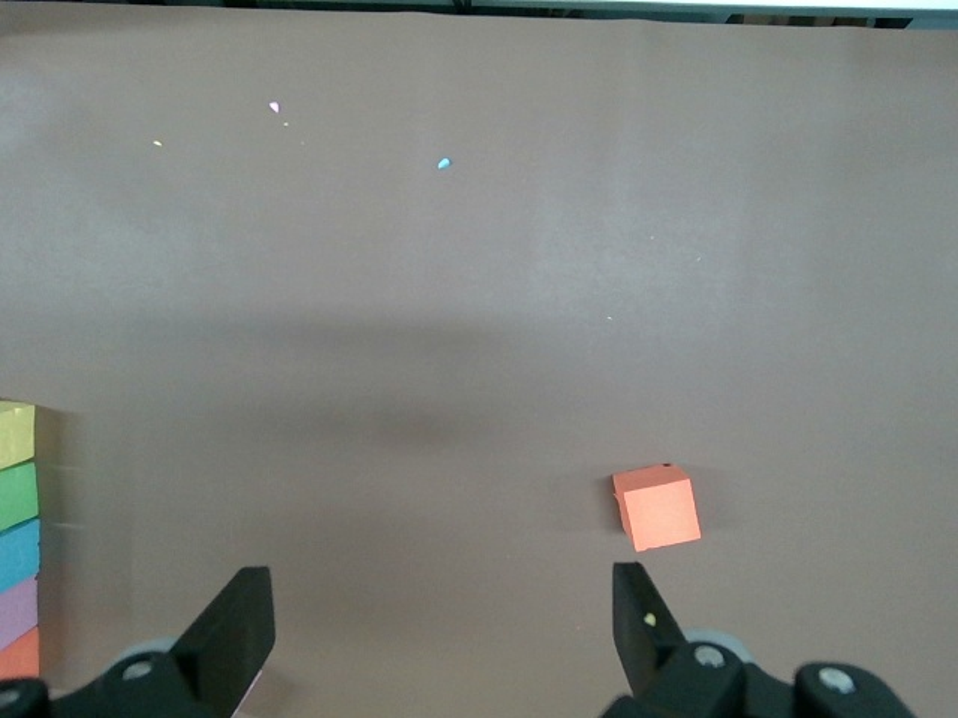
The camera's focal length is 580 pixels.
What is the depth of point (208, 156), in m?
0.575
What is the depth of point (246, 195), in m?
0.578
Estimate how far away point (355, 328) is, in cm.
58.7
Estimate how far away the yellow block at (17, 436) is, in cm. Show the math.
Physical size ≈ 6.3 cm
Endpoints: (17, 403), (17, 462)
Apparent size = 462 − 403 = 59 px
Depth = focal length × physical size / apparent size = 580 × 6.3 / 59 = 61.9 cm
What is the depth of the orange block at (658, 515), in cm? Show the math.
Physical size ≈ 7.5 cm
Endpoints: (648, 466), (664, 544)
Apparent size = √((664 − 648)² + (544 − 466)²) = 80 px
Depth = focal length × physical size / apparent size = 580 × 7.5 / 80 = 54.4 cm
